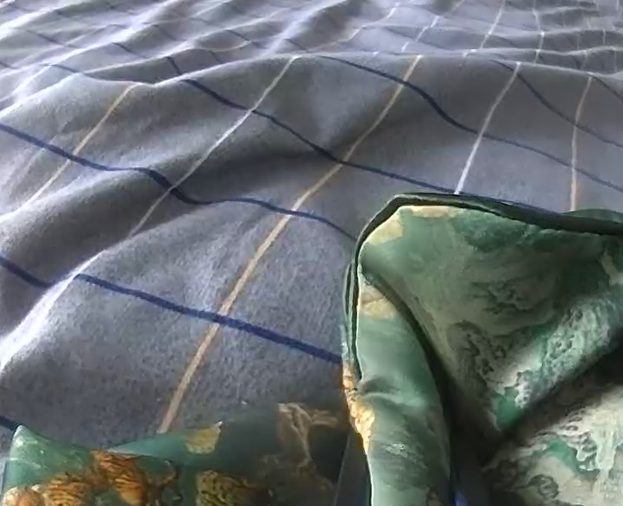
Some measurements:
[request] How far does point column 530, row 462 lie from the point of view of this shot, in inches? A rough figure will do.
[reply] 4 inches
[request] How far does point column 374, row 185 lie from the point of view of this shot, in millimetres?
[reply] 204 millimetres
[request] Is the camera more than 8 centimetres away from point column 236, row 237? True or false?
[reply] true
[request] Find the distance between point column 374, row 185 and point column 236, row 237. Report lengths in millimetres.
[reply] 62 millimetres
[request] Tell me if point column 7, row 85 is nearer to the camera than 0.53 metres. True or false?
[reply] true
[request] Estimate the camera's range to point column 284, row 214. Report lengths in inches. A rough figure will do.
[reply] 7 inches
